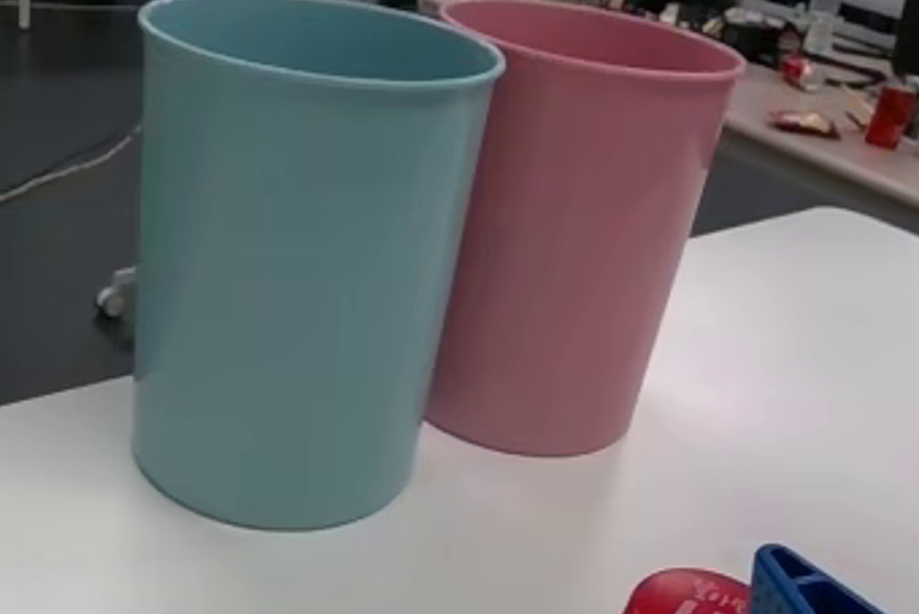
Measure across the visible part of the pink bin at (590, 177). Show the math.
Real size ≈ 26.5 cm
Edges: (558, 454), (595, 9)
Size in pixels = sqrt((595 - 558)^2 + (454 - 9)^2) = 447 px
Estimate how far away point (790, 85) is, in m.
2.120
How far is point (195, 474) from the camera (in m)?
0.501
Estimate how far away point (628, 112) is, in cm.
50.2
